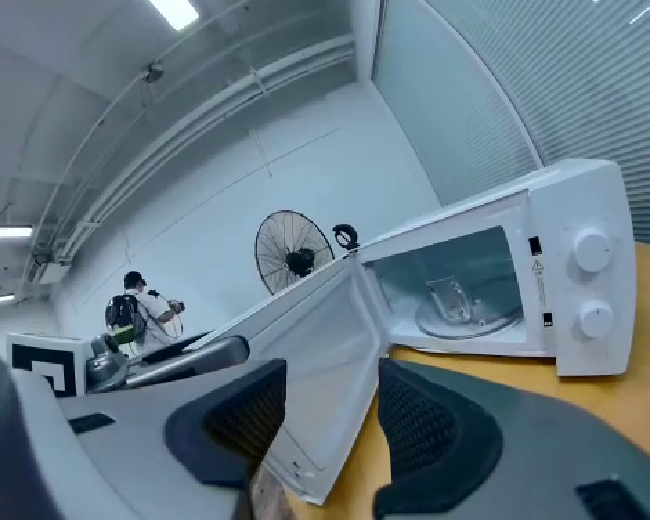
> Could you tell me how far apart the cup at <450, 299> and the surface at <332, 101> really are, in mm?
2367 millimetres
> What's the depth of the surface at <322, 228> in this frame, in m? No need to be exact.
2.01 metres
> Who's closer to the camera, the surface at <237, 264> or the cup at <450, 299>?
The cup at <450, 299>
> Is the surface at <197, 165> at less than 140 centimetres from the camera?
No
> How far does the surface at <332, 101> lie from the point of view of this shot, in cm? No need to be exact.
191 centimetres
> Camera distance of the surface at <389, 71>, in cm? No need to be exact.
126 centimetres
